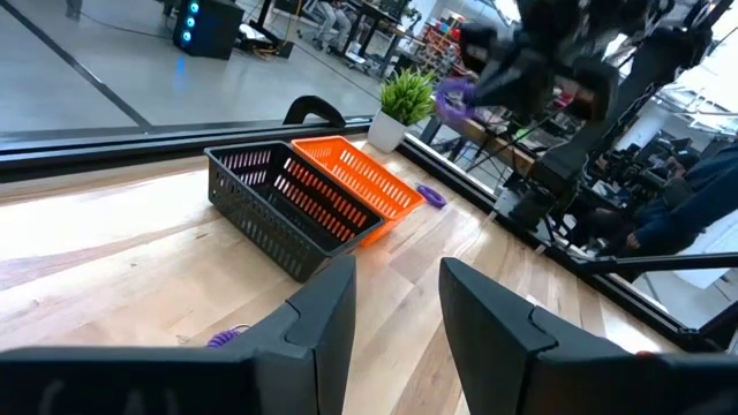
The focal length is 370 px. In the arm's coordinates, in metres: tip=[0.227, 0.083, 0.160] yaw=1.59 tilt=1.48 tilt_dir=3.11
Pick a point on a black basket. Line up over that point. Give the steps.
Black basket: pixel (311, 219)
Where the gripper would land: below the image
Error right in the image ≈ -0.011 m
Error up in the image ≈ 0.287 m
Image right, in the arm's axes = (cos(yaw), sin(yaw)) = (cos(1.59), sin(1.59)) = (-0.019, 1.000)
Image up, in the arm's axes = (-sin(yaw), cos(yaw)) = (-1.000, -0.019)
Move = error right × image right + error up × image up = -0.011 × (-0.019, 1.000) + 0.287 × (-1.000, -0.019) = (-0.287, -0.016) m
Target = tip + move = (0.227, 0.083) + (-0.287, -0.016) = (-0.060, 0.067) m
Length of the move = √((-0.287)² + (-0.016)²) = 0.287 m
Lined up already (within 0.02 m)? 0.287 ≥ 0.02, so no
